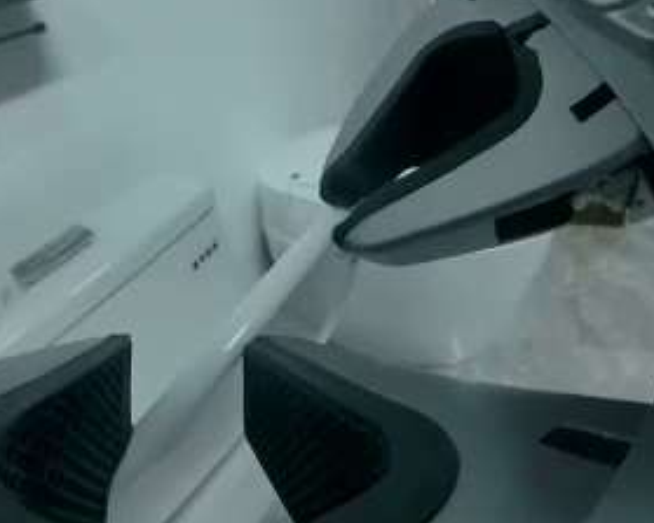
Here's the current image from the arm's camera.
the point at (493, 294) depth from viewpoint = 0.78 m
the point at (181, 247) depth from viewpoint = 0.34 m
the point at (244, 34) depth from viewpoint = 0.74 m
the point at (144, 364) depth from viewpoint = 0.32 m
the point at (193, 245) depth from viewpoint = 0.35 m
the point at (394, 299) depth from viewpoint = 0.81 m
